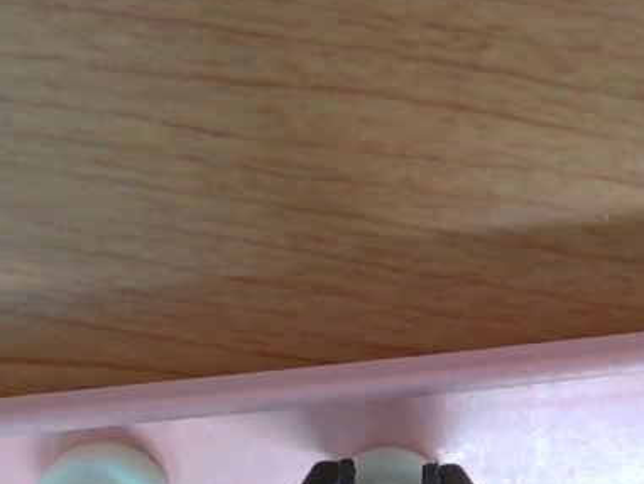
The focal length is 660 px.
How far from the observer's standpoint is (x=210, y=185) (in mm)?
92

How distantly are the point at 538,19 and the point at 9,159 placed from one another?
0.072 meters

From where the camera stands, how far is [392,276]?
3.72 inches

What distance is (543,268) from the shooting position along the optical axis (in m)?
0.092

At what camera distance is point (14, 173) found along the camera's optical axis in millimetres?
94

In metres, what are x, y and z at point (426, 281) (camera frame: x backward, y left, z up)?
(-0.094, -0.015, -0.006)

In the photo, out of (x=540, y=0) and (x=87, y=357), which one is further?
(x=87, y=357)

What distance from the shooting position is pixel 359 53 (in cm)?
8.4

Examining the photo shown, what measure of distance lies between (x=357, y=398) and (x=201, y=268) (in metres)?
0.030

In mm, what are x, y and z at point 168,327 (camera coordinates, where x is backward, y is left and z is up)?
(-100, 23, -13)

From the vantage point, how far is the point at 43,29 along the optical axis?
0.285 feet

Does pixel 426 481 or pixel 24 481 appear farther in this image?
pixel 24 481

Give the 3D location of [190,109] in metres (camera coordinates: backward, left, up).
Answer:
(-0.089, 0.017, 0.017)

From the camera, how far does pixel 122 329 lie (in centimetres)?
10.1

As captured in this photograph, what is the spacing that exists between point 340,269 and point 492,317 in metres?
0.023

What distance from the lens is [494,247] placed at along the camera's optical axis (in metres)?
0.092

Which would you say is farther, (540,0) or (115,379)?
(115,379)

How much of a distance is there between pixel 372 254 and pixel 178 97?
0.109 ft

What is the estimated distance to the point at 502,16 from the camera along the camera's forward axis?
0.081m

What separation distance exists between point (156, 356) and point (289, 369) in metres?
0.023
